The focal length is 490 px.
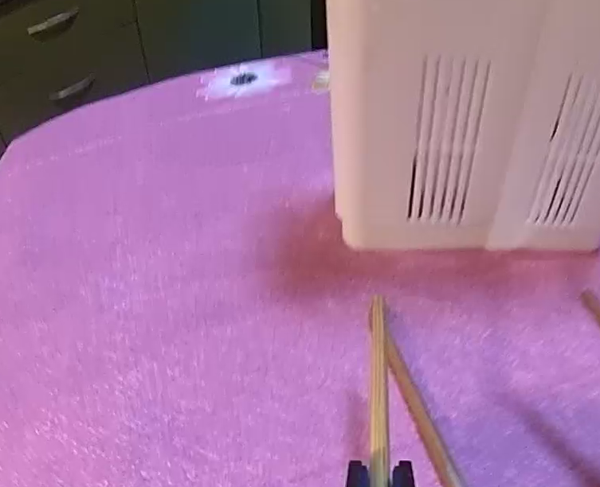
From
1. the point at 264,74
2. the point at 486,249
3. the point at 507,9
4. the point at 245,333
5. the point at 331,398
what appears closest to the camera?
the point at 507,9

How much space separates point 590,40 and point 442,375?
0.449 ft

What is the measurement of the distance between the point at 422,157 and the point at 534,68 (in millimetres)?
56

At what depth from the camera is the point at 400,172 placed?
0.19 m

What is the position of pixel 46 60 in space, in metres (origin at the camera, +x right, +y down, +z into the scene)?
(-0.709, -0.542, 1.175)

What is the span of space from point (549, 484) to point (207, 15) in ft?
5.13

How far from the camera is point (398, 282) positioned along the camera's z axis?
209mm

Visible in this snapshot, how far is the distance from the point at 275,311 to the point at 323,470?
2.85 inches

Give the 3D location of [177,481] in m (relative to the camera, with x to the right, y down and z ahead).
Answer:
(-0.045, 0.079, 0.153)

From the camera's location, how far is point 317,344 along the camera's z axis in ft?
0.62

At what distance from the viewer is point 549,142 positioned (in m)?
0.17

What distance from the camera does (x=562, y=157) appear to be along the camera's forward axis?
6.95 inches

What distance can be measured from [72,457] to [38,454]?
18mm

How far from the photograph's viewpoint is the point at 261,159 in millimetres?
290

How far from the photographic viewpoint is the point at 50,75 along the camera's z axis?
3.965ft

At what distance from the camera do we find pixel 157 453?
0.528ft

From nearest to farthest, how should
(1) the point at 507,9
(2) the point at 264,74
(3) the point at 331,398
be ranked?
(1) the point at 507,9
(3) the point at 331,398
(2) the point at 264,74

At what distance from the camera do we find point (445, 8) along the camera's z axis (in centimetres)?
14.1

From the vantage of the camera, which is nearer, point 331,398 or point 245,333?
point 331,398

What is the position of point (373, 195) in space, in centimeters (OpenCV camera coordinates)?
(2.9, -2.0, 20.0)

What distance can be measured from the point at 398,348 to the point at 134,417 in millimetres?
107

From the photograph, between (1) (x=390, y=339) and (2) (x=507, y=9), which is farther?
(1) (x=390, y=339)

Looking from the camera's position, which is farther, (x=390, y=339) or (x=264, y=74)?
(x=264, y=74)
